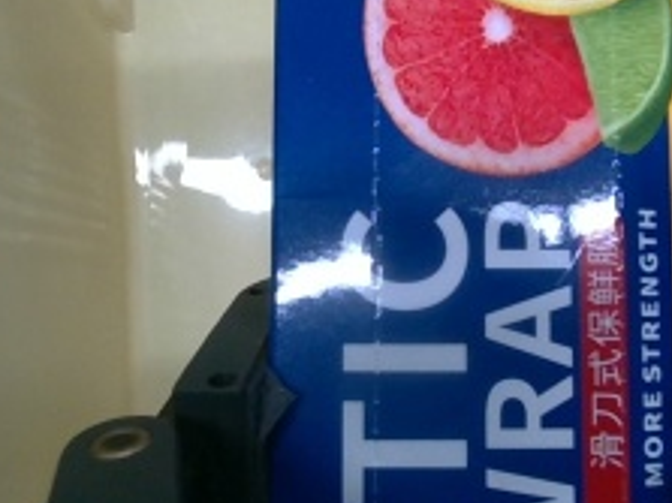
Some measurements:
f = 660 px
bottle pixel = No bottle in view
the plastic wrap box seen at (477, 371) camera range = 8 centimeters
